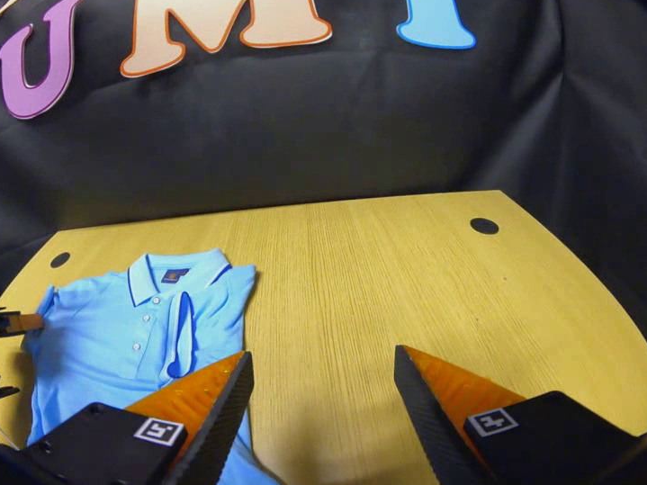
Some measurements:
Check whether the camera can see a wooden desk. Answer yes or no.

Yes

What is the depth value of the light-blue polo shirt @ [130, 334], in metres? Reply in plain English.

Roughly 0.274m.

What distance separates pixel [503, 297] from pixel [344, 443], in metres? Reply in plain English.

Estimated: 0.260m.

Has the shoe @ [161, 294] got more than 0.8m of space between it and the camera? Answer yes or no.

This image doesn't seem to have a shoe in it.

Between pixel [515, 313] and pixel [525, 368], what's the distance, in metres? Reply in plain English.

~0.083m

